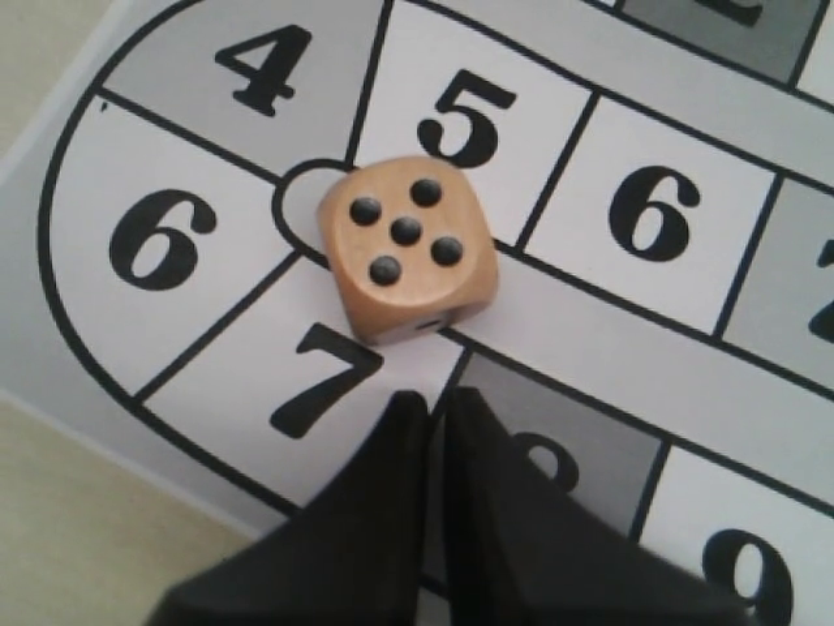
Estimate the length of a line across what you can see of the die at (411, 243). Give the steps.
Physical size: about 2.9 cm
Opposite edges: (331, 270), (485, 220)
Size in pixels = sqrt((485 - 331)^2 + (270 - 220)^2) = 162 px
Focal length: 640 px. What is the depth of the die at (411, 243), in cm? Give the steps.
Distance = focal length * physical size / size in pixels = 640 * 2.9 / 162 = 11.5 cm
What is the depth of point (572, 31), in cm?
15.6
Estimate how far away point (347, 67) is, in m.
0.15
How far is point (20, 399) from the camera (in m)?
0.13
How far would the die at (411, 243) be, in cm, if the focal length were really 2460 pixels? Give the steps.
Distance = focal length * physical size / size in pixels = 2460 * 2.9 / 162 = 44.0 cm
